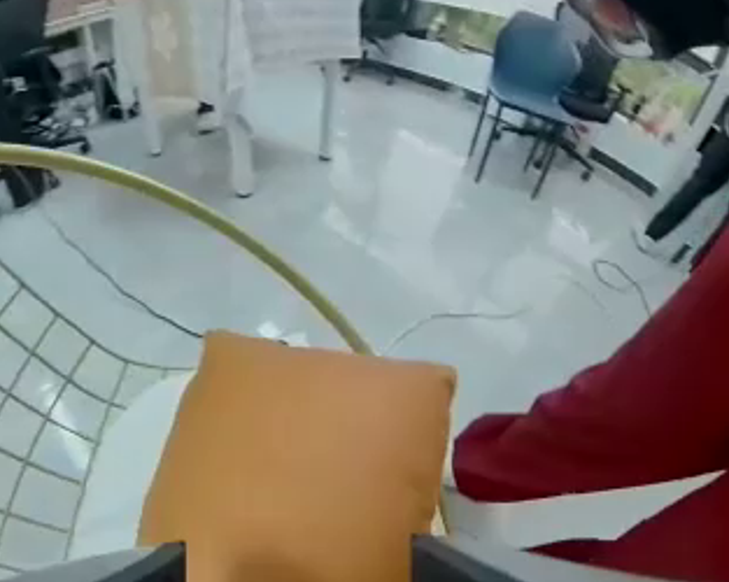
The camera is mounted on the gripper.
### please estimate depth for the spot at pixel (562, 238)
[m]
Somewhere near 1.539 metres.

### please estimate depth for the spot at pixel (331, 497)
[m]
Somewhere near 0.148 metres.

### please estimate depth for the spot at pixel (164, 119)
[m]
Somewhere near 1.926 metres.

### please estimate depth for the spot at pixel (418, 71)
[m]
Somewhere near 3.192 metres.

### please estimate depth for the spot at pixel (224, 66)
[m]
Somewhere near 0.983 metres.

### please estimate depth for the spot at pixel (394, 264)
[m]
Somewhere near 1.200 metres.

